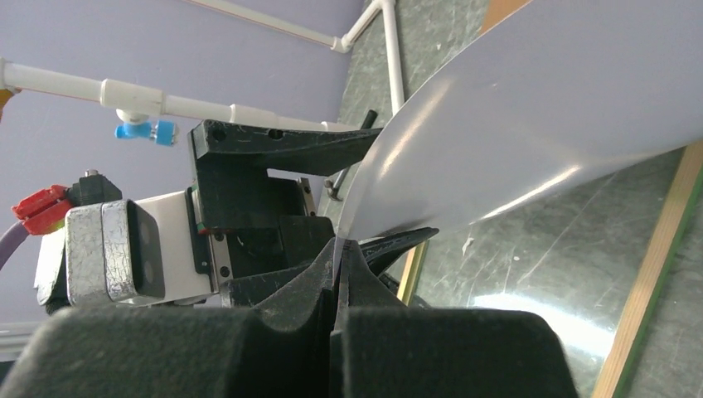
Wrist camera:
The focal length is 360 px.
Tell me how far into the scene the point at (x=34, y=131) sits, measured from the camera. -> 0.684 metres
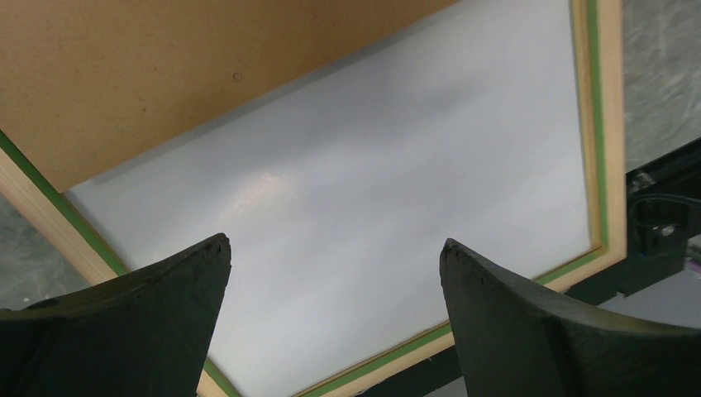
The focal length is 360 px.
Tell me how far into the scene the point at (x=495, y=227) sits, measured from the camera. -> 0.261 metres
